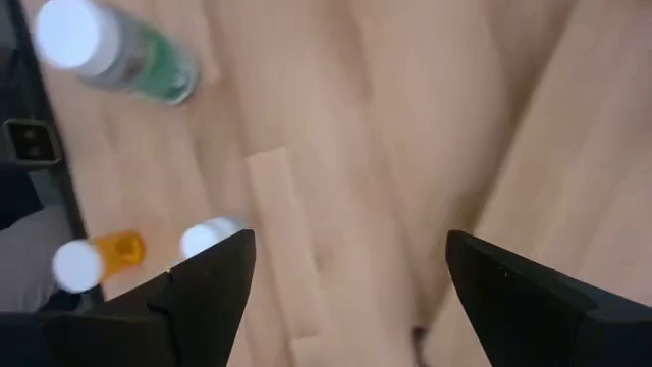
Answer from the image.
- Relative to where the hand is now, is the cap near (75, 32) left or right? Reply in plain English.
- Should be left.
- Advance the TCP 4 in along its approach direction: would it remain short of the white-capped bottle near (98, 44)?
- Yes
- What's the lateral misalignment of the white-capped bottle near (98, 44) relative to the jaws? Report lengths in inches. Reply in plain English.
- It's 6.4 in left.
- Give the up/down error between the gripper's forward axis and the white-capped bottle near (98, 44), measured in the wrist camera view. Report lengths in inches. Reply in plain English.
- 2.7 in up in the tool frame.
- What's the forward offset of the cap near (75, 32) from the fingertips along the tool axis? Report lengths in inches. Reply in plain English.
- I'd say 5.6 in.
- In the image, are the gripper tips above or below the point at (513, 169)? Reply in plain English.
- In the image, the gripper tips are below the point at (513, 169).
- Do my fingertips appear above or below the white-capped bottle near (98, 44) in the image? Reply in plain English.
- The fingertips appear below the white-capped bottle near (98, 44) in the image.
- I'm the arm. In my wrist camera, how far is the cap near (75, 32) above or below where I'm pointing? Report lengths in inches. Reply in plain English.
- Looks like 3.0 in up.
